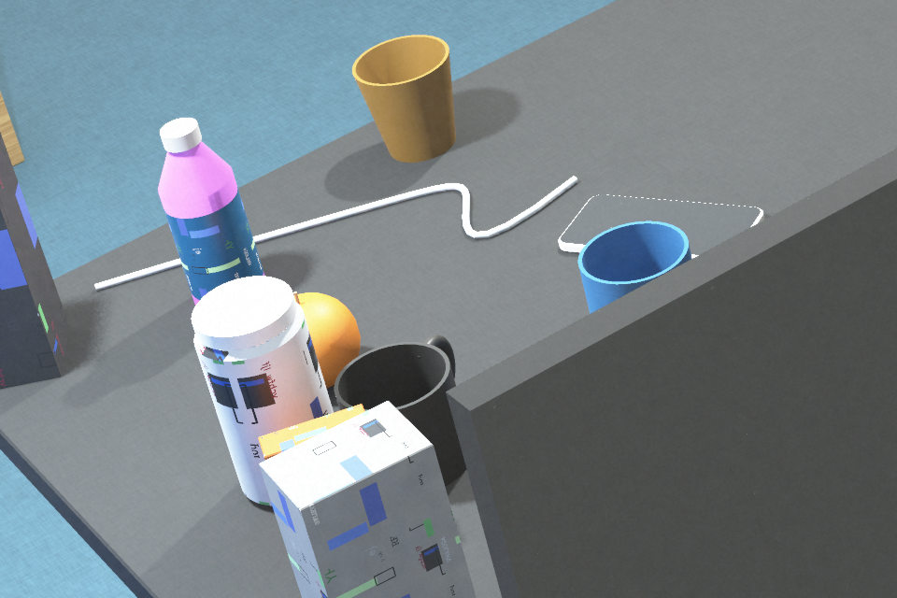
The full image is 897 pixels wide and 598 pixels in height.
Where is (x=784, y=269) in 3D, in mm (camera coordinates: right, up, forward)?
(146, 13, 1220)

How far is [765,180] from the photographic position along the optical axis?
7.217 feet

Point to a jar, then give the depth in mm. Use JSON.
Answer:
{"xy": [257, 368], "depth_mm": 1909}

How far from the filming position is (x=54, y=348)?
218.6 centimetres

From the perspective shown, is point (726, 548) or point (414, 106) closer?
point (726, 548)

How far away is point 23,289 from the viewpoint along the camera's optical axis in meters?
2.145

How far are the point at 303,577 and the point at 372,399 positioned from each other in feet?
0.896

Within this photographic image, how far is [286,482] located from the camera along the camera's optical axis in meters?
1.697

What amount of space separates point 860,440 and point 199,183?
0.957 m

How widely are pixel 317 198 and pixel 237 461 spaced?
0.415 meters

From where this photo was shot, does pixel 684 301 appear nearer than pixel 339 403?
Yes

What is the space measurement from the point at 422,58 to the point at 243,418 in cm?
52.7

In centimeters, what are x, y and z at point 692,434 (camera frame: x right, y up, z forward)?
(10.7, -6.0, 123.0)

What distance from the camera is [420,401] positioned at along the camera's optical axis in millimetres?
1919

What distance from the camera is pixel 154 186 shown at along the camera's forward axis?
173.34 inches

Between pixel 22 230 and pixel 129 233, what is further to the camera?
pixel 129 233

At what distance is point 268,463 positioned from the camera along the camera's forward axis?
1.718 m

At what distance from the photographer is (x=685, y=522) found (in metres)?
1.247
